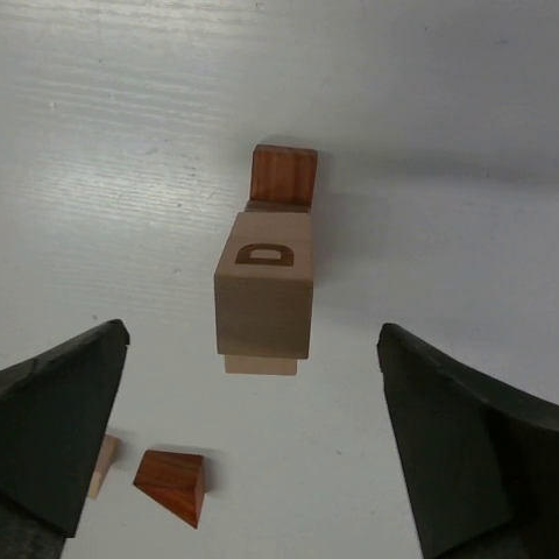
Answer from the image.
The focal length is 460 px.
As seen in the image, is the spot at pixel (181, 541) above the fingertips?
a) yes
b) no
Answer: b)
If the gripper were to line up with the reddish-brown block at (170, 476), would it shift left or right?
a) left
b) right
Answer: a)
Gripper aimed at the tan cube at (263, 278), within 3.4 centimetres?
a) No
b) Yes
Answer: b)
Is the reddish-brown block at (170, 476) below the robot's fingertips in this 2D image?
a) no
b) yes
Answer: b)
